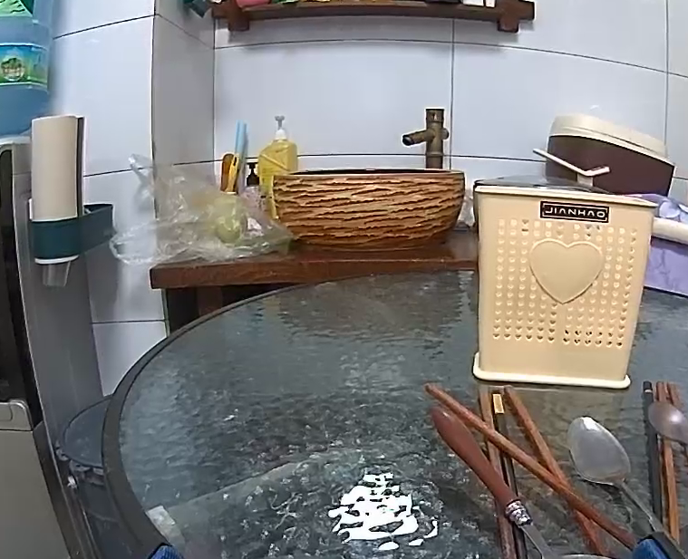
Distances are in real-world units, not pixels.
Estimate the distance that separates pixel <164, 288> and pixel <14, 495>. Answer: 0.477 m
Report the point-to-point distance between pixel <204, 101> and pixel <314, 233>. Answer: 0.519 m
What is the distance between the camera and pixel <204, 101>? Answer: 1.278 m
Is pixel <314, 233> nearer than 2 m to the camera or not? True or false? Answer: true
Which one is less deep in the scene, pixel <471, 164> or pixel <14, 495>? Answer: pixel <14, 495>
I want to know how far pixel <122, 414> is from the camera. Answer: 0.407 m
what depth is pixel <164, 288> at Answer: 0.981 m
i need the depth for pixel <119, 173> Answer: 0.997 m
